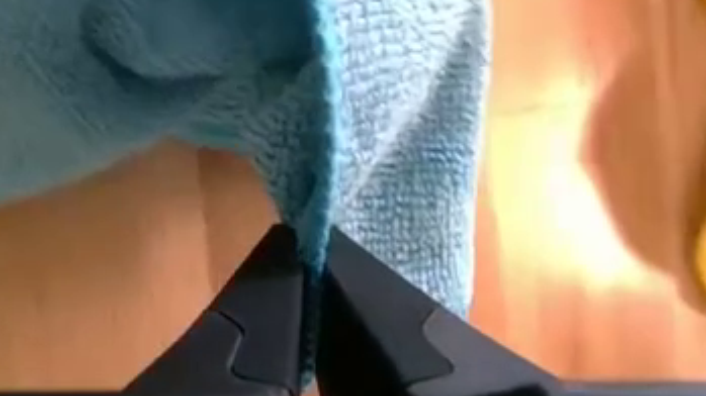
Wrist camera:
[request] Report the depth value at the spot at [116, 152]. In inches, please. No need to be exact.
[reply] Estimated at 5 in.
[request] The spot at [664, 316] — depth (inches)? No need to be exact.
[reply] Looks like 10 in.
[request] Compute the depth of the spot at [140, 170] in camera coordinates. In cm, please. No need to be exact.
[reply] I'd say 14 cm.
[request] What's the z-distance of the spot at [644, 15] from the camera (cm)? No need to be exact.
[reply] 23 cm from the camera.
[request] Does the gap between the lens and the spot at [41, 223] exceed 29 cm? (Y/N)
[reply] N
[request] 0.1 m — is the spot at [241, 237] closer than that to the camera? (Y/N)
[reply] N
